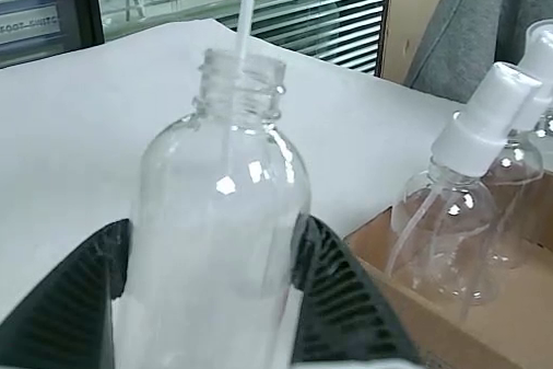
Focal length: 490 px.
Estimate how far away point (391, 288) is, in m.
0.230
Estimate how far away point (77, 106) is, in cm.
51.1
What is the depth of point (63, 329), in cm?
9.0
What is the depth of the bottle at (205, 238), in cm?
12.6
